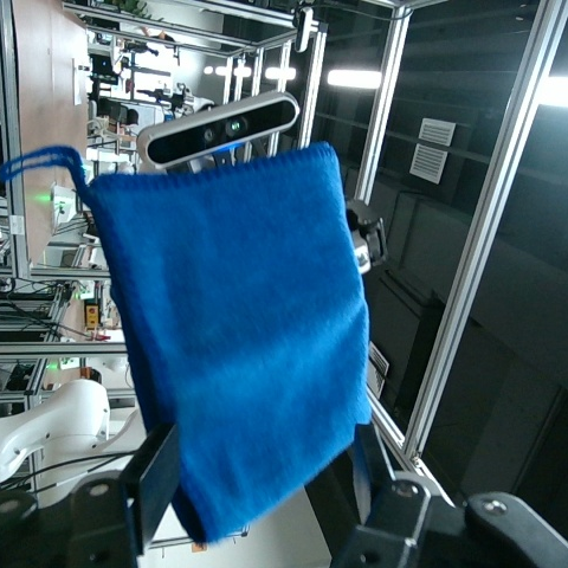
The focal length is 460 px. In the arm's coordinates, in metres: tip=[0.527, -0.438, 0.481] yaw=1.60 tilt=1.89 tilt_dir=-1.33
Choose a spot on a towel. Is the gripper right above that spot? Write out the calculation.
Towel: at (237, 283)
Going straight down, the gripper lands at: (261, 462)
Error right in the picture ≈ 0.010 m (measured parallel to the ground, though from here the point appears left of the landing spot)
Error up in the picture ≈ -0.063 m (measured parallel to the ground, though from here the point appears above the landing spot)
Picture right, in the arm's axes = (cos(yaw), sin(yaw)) = (cos(1.60), sin(1.60)) = (-0.029, 1.000)
Picture up, in the arm's axes = (-sin(yaw), cos(yaw)) = (-1.000, -0.029)
Move = error right × picture right + error up × picture up = 0.010 × (-0.029, 1.000) + (-0.063) × (-1.000, -0.029) = (0.063, 0.012) m
Goal = tip + move = (0.527, -0.438) + (0.063, 0.012) = (0.590, -0.426) m
Distance to move = √(0.063² + 0.012²) = 0.064 m
Lined up (within 0.02 m)? 0.064 ≥ 0.02, so no
